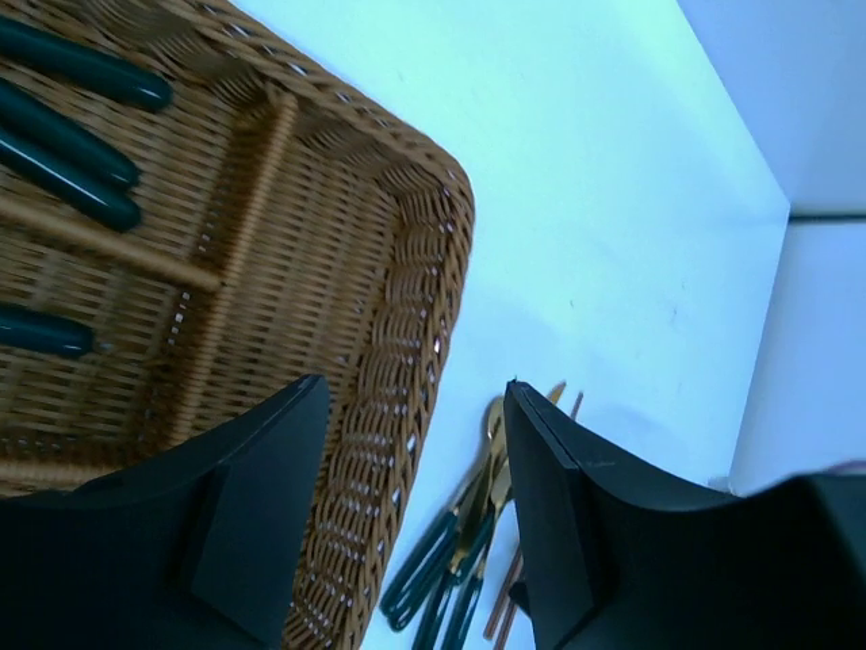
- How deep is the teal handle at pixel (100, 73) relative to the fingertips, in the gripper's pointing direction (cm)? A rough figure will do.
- ~13 cm.
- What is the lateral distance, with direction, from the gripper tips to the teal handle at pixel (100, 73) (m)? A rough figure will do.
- Left: 0.13 m.
